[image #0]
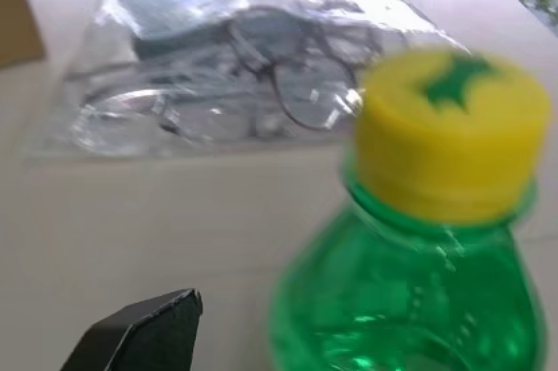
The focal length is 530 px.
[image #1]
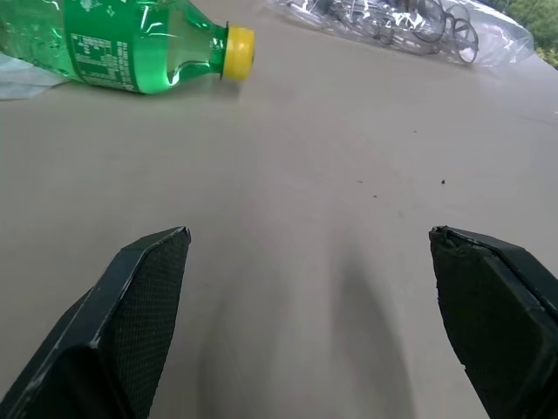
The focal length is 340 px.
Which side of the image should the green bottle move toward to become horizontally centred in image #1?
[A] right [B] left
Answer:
[A]
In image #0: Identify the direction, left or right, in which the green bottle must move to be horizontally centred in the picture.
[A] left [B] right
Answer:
[A]
